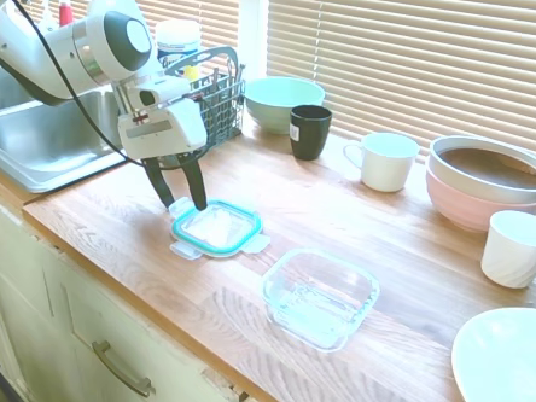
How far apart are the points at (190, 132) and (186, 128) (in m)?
0.008
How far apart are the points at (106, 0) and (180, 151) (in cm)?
24.2
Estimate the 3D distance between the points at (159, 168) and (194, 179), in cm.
9.8
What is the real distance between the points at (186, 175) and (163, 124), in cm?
8.6
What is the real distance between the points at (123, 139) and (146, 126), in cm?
8.7
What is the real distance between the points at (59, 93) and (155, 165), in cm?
21.5
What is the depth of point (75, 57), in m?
0.623
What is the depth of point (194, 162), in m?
0.741
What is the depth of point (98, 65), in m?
0.624
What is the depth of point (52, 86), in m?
0.647
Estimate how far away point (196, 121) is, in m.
0.697
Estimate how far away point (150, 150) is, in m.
0.778
